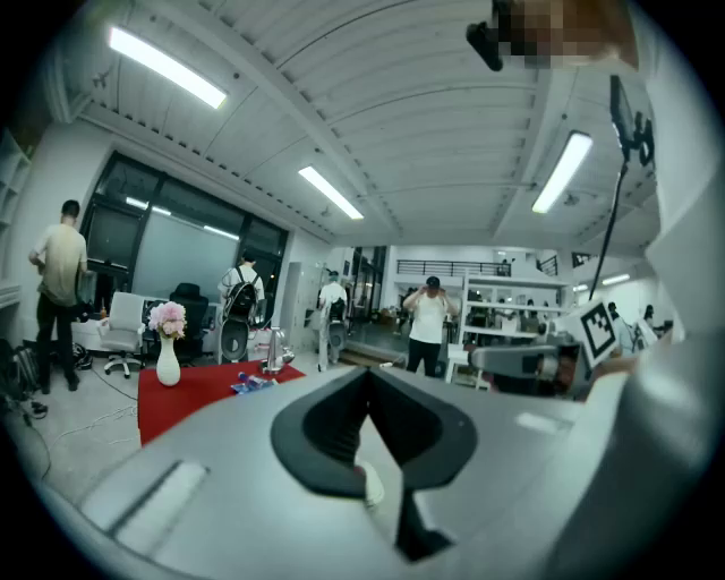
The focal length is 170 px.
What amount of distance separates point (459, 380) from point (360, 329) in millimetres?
3756

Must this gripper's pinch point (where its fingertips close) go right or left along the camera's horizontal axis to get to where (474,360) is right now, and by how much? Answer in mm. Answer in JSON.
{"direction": "right", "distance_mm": 129}

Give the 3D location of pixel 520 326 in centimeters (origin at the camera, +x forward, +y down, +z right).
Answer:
(226.4, 74.5, 263.9)

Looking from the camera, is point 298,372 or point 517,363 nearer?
point 517,363

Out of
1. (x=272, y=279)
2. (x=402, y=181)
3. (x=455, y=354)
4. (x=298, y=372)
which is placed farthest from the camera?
(x=272, y=279)

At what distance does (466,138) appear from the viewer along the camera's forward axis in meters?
1.228

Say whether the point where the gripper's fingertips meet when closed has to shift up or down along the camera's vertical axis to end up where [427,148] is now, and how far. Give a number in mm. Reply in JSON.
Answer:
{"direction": "up", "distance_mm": 1484}

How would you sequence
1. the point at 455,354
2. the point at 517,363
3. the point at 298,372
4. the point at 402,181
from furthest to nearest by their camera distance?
the point at 402,181 > the point at 455,354 > the point at 298,372 > the point at 517,363

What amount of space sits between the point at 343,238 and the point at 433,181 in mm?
2808

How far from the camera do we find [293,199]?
2816mm

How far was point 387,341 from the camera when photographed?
4537 millimetres

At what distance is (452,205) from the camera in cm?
243.0

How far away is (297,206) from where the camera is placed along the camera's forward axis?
10.050 ft

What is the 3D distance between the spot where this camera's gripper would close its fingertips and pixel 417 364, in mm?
2231

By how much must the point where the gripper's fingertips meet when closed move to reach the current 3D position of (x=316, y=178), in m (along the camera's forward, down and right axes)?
(1.545, -1.196, -0.535)

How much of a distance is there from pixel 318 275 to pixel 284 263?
771mm

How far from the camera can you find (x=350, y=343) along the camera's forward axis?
142.65 inches

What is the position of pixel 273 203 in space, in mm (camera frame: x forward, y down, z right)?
(2789, -1487, -1700)

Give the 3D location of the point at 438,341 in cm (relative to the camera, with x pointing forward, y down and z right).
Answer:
(192.9, 71.4, 90.1)

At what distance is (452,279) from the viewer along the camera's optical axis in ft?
23.893

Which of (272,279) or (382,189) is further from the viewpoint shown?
(272,279)

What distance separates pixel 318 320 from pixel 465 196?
11.710 ft

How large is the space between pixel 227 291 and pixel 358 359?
8.083 ft

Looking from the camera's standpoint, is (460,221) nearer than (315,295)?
Yes

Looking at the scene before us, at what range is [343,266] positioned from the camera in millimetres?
5058

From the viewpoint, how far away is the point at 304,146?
1.593 metres

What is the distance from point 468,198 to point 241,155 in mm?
3227
